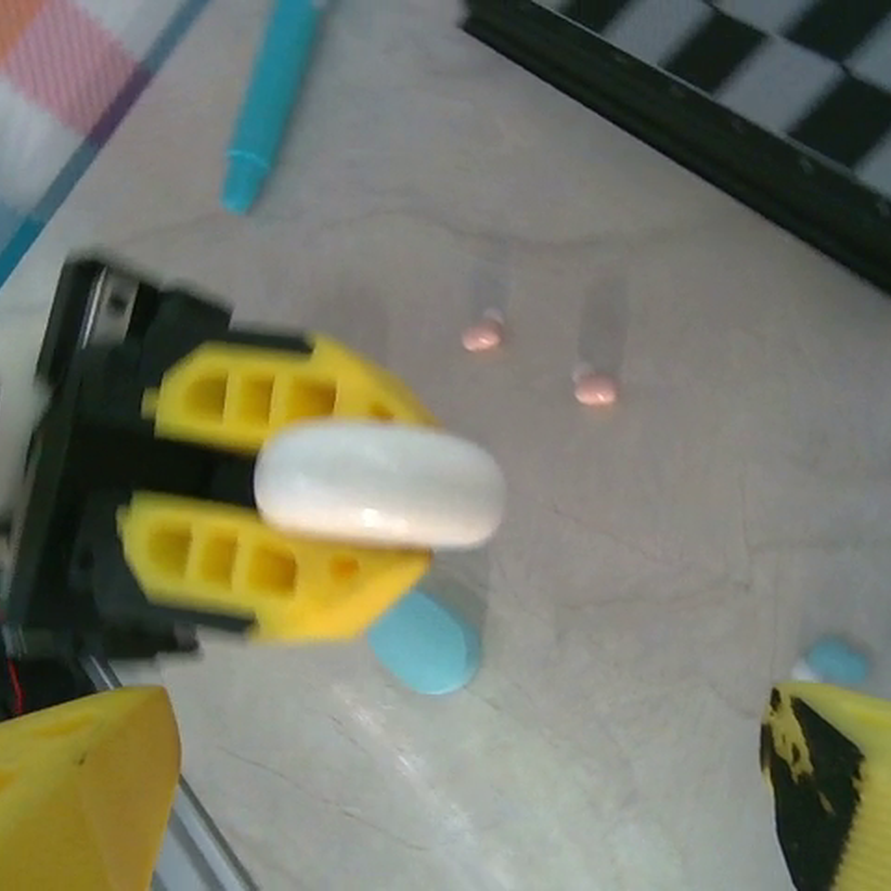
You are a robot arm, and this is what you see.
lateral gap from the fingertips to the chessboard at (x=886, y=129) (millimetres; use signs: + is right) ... +185
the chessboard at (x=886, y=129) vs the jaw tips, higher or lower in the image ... higher
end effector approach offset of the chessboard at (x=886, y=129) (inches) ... 10.9
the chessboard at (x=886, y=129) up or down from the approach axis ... up
